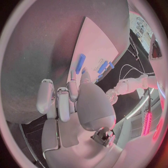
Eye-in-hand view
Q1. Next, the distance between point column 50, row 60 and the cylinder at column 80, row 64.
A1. 7.1 centimeters

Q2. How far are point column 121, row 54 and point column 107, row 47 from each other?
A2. 48.5 centimeters

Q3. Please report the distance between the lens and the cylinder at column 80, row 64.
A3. 11.4 centimeters

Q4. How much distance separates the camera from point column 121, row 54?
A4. 40.4 centimeters

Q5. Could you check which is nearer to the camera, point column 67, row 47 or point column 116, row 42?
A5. point column 67, row 47

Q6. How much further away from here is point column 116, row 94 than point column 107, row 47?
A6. 20.8 centimeters

